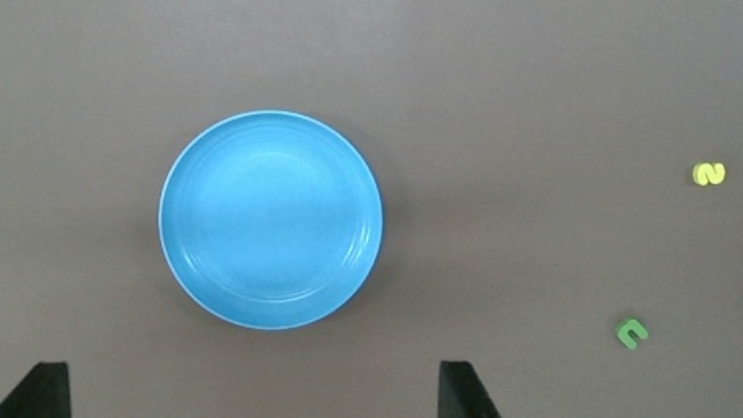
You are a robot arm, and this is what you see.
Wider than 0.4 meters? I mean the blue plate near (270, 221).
No
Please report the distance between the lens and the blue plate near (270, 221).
Roughly 57.1 centimeters from the viewpoint.
